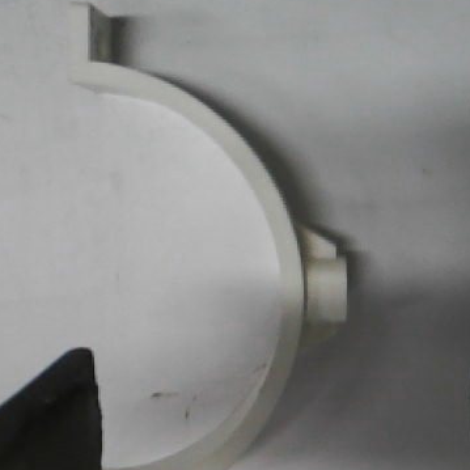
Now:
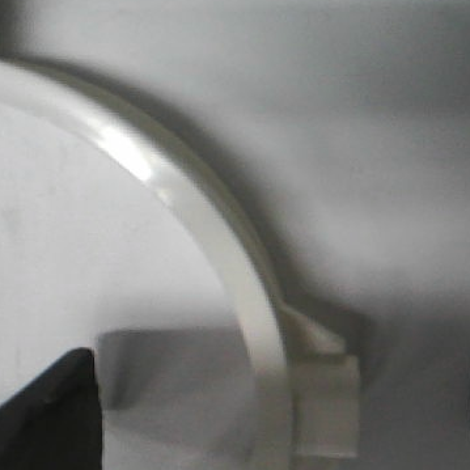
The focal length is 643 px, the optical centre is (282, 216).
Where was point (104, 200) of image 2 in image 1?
[177, 165]
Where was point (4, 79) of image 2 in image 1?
[128, 77]
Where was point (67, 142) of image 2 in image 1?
[154, 127]
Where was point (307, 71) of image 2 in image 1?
[309, 78]
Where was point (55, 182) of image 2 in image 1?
[146, 154]
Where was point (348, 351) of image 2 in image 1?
[342, 266]
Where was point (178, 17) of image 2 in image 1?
[227, 47]
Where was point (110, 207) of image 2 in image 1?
[181, 169]
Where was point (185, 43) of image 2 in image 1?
[231, 63]
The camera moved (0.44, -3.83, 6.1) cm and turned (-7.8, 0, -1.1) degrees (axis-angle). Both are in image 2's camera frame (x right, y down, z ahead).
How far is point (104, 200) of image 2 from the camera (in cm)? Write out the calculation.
Same point in image 1: (177, 165)
Lens distortion: small
Without the rotation = (177, 165) rotated by (7.8, 0, 1.1) degrees = (177, 73)
Parallax in y = 73 − 200 = -127 px
Pixels from centre = 73 − 216 = -143 px
Depth = (focal length × move down − pixels from centre × move ahead) ÷ parallax = (643 × (-3.83) − (-143) × 6.1) ÷ (-127) = (-2462.69 − (-872.3)) ÷ (-127) = -1590.39 ÷ (-127) = 12.5 cm
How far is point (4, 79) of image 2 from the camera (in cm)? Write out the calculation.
Same point in image 1: (128, 77)
Lens distortion: small
Without the rotation = (128, 77) rotated by (7.8, 0, 1.1) degrees = (125, -21)
Parallax in x = 125 − 4 = 121 px
Pixels from centre = 125 − 282 = -157 px
Depth = (focal length × move right − pixels from centre × move ahead) ÷ parallax = (643 × 0.44 − (-157) × 6.1) ÷ 121 = (282.92 − (-957.7)) ÷ 121 = 1240.62 ÷ 121 = 10.3 cm
